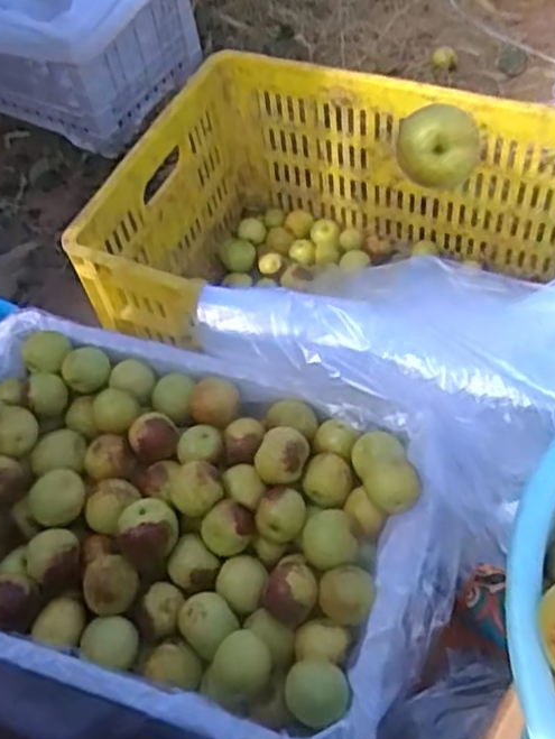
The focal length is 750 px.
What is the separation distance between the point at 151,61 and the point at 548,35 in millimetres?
796

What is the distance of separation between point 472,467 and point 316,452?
0.128m

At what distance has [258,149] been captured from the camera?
3.356ft

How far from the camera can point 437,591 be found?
1.797 ft

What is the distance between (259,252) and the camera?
1.035 metres

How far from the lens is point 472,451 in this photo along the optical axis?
0.610 meters

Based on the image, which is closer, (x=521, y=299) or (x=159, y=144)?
(x=521, y=299)

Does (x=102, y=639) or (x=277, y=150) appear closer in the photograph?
(x=102, y=639)

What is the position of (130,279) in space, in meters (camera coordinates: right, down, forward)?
(-0.144, -0.089, 0.726)

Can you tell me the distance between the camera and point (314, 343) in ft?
2.095

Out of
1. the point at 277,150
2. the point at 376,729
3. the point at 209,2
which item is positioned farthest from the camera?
the point at 209,2

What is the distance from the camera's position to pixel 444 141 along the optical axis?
11.67 inches

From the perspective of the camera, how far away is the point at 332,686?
515 millimetres

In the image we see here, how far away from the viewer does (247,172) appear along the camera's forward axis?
105.7 centimetres

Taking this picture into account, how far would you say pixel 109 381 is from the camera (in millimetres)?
684

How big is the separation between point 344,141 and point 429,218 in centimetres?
15.7

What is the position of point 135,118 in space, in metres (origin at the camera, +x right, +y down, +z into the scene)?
(-0.244, -0.430, 1.239)

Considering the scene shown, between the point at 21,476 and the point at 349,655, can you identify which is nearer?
the point at 349,655

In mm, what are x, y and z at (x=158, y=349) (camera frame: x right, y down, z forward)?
(-112, -20, 705)

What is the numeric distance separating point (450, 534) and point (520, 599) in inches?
9.76

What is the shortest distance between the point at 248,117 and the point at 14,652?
2.281 ft

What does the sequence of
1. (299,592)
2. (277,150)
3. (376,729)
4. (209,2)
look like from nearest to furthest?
(376,729) < (299,592) < (277,150) < (209,2)

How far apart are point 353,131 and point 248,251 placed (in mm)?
220
